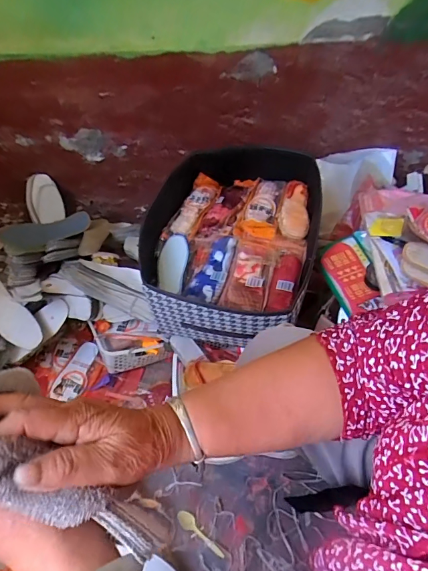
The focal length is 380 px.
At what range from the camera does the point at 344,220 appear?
0.996 metres

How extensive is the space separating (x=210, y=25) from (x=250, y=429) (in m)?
0.871

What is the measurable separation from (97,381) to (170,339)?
21.5cm

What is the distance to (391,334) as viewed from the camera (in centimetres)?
30.8

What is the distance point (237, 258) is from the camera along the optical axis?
782 millimetres

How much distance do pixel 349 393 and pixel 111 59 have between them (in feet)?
3.034

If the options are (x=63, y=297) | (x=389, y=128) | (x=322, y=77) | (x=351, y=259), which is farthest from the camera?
(x=389, y=128)

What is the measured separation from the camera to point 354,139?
114.3 cm

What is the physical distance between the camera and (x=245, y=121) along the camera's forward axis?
1.062 meters

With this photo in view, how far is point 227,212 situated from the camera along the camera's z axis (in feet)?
2.922

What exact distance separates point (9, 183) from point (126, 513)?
1.130 m

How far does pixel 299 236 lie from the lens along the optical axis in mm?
819

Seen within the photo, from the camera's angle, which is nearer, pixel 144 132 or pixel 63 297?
pixel 63 297

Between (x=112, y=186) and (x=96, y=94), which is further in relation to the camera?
(x=112, y=186)

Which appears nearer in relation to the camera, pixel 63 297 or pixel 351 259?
pixel 351 259

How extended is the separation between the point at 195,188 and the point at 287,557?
2.674ft

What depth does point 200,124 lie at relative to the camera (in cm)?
106.1

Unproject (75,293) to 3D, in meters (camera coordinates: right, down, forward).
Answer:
(-0.315, 0.019, 0.857)

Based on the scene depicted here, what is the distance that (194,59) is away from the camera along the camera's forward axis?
93.4 centimetres

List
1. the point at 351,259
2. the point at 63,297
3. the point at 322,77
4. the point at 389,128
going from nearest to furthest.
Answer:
1. the point at 351,259
2. the point at 63,297
3. the point at 322,77
4. the point at 389,128

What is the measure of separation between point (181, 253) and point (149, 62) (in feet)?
1.572

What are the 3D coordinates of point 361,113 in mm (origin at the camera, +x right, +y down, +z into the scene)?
(417, -487, 1065)

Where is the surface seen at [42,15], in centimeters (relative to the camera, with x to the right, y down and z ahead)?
(-42.1, -66.3, 92.4)
